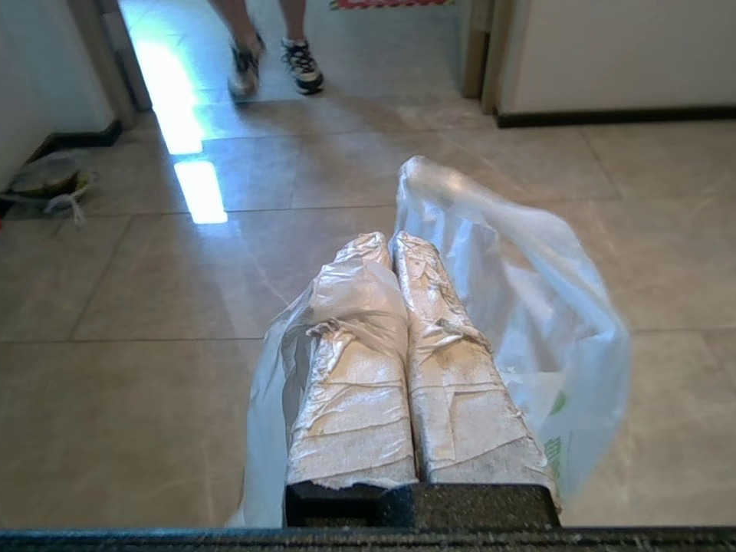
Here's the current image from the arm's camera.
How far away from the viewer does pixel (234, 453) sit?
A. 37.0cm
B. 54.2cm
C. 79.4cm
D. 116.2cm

C

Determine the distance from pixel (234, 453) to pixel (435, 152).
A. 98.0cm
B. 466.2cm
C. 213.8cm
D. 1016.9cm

A

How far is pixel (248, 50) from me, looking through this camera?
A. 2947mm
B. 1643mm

B

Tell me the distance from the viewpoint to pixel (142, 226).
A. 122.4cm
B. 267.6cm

A

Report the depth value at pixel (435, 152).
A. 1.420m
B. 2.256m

A

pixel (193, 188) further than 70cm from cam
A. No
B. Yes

B

